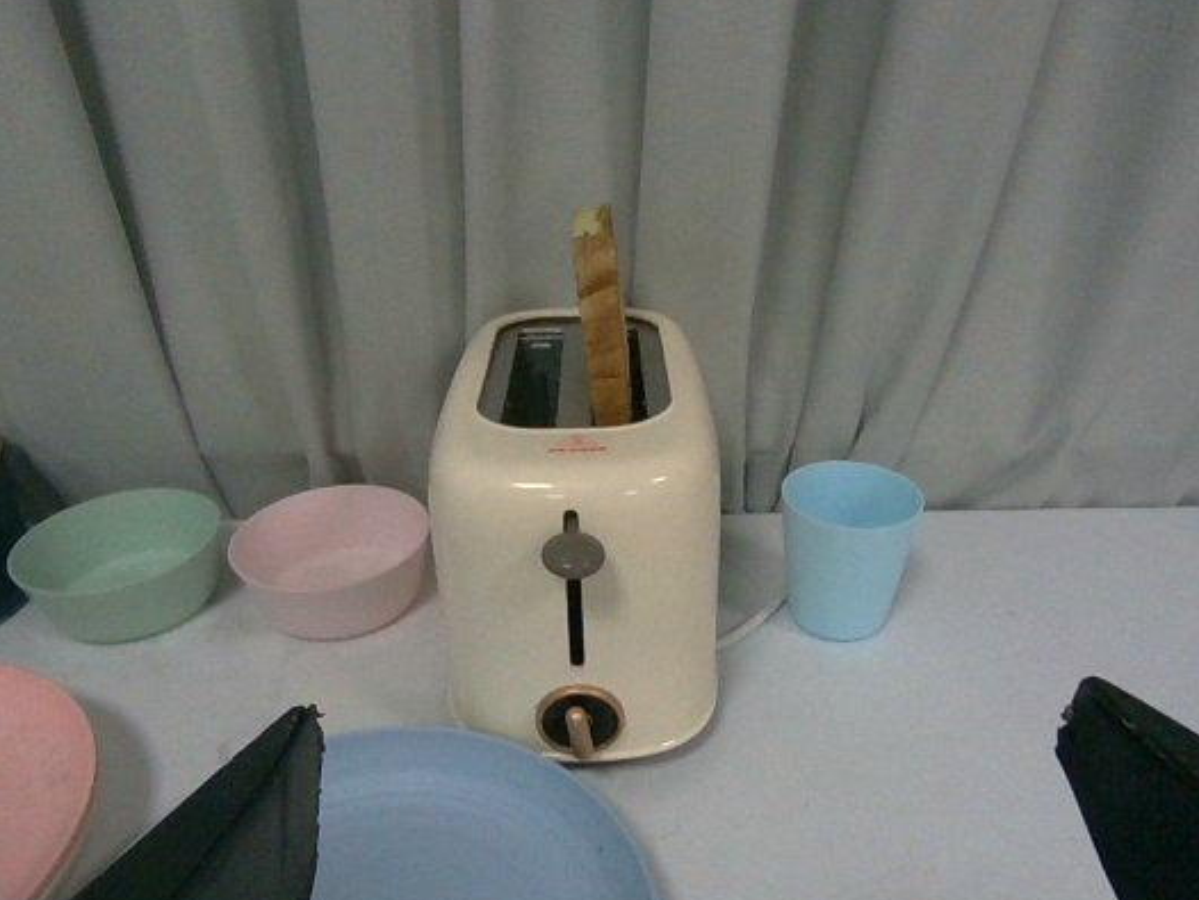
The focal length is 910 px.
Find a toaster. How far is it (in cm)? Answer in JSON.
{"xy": [500, 543], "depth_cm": 37.2}
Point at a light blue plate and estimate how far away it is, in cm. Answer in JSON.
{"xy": [454, 896], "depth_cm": 37.5}
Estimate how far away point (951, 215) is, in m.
0.50
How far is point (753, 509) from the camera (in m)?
0.62
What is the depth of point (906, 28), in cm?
44.6
